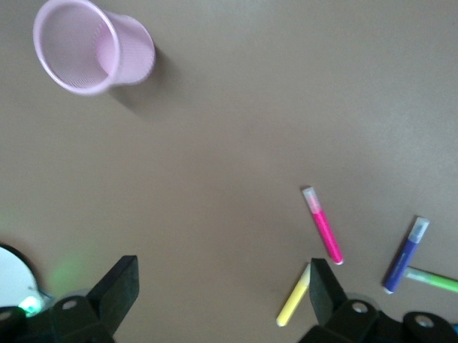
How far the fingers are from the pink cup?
Approx. 0.343 m.
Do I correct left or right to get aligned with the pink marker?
Right.
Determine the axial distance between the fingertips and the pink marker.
Approx. 0.256 m.
